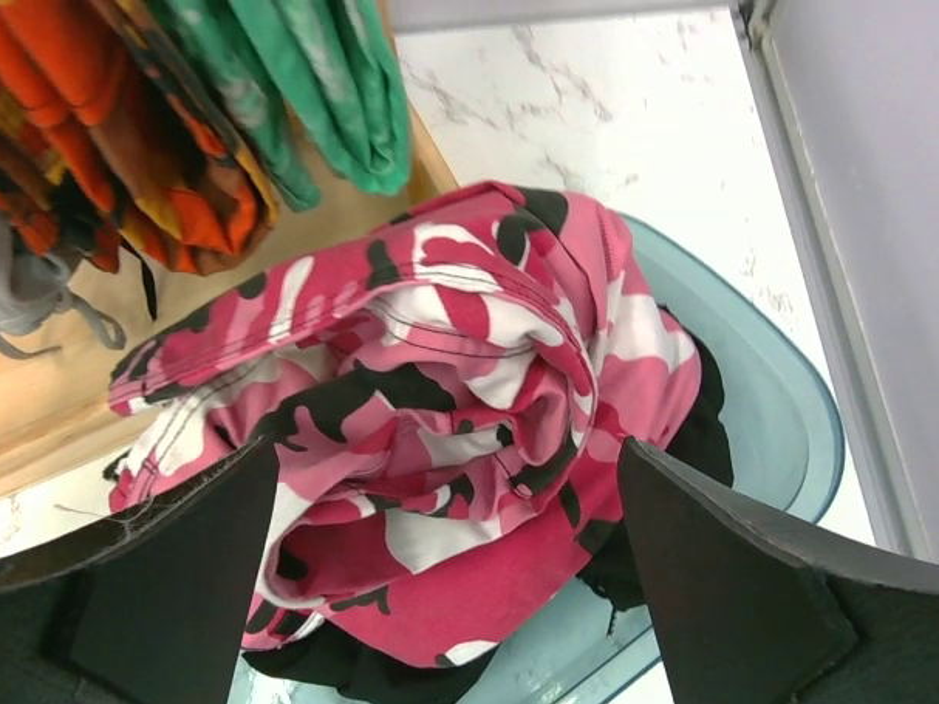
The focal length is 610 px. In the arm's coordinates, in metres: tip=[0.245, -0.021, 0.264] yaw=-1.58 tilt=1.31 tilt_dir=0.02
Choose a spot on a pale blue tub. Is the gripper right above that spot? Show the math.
Pale blue tub: pixel (780, 432)
Where the gripper would land: (479, 547)
Offset right in the image ≈ 0.160 m
Offset up in the image ≈ 0.063 m
Image right, in the arm's axes = (cos(yaw), sin(yaw)) = (cos(-1.58), sin(-1.58)) = (-0.009, -1.000)
Image up, in the arm's axes = (-sin(yaw), cos(yaw)) = (1.000, -0.009)
Move = offset right × image right + offset up × image up = 0.160 × (-0.009, -1.000) + 0.063 × (1.000, -0.009) = (0.062, -0.161) m
Goal = tip + move = (0.245, -0.021) + (0.062, -0.161) = (0.307, -0.182) m
Distance to move = √(0.062² + (-0.161)²) = 0.173 m
Lined up (within 0.02 m)? 0.173 ≥ 0.02, so no
